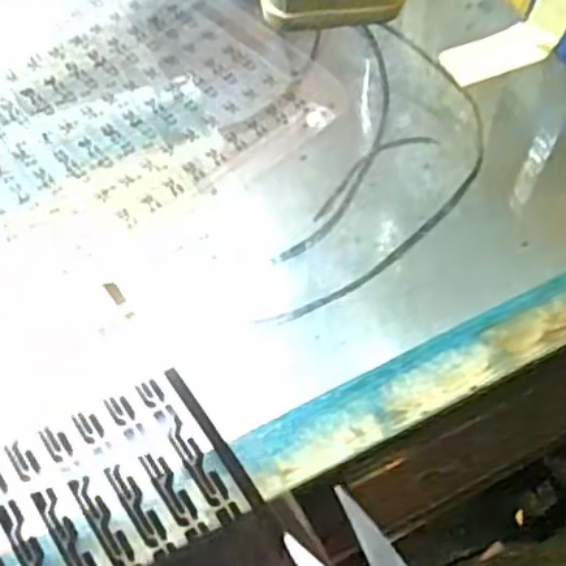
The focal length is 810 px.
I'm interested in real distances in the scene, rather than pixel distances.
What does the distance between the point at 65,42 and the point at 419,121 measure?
0.879 feet

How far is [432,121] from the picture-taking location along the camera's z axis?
53.0cm

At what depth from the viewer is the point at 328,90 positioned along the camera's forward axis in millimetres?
321

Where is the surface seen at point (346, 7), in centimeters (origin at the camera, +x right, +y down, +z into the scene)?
(2.6, -11.2, 33.4)

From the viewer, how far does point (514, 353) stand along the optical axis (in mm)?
268

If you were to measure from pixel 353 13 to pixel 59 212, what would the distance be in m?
0.145

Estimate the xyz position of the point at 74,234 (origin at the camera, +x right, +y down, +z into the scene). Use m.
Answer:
(-0.071, -0.016, 0.280)

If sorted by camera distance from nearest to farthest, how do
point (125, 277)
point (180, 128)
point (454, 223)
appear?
point (125, 277) < point (180, 128) < point (454, 223)

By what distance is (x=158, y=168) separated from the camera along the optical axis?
0.976 feet

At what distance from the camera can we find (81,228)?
0.925 ft

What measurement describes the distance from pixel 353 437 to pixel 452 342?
0.049 m

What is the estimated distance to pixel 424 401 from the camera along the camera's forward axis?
0.839 ft

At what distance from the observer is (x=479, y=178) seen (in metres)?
0.504

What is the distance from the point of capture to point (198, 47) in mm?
332

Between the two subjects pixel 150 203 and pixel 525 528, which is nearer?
pixel 150 203

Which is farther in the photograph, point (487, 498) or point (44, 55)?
point (487, 498)

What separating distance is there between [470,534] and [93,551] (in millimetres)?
776

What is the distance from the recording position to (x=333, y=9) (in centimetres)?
33.4

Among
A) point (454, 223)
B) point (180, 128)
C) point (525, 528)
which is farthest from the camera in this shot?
point (525, 528)

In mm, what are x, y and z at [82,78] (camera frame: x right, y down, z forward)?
(-78, -80, 320)

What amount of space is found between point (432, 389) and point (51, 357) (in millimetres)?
120
